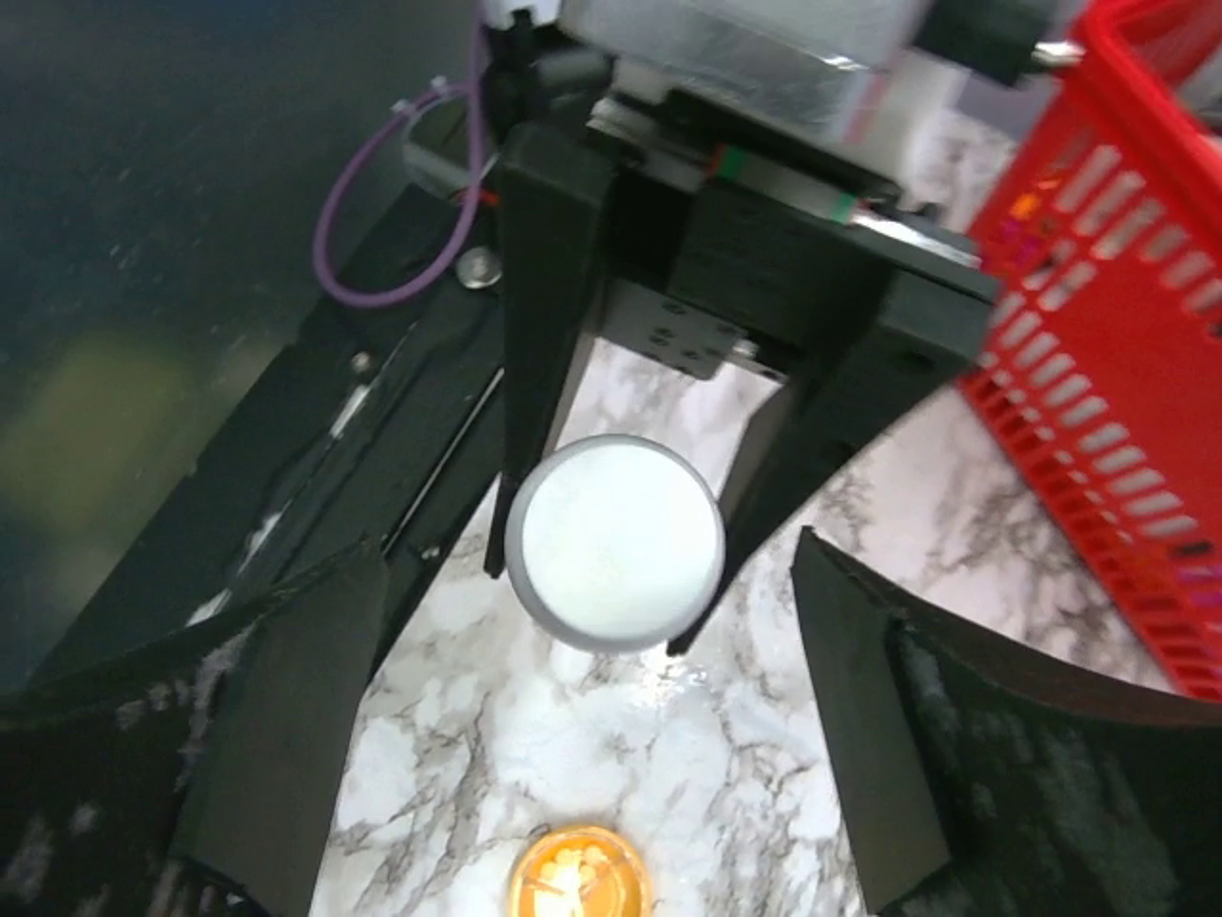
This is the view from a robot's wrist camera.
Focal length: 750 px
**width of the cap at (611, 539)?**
44 millimeters.

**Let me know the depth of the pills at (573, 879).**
402 millimeters.

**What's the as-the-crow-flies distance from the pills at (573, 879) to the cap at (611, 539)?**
331 millimeters.

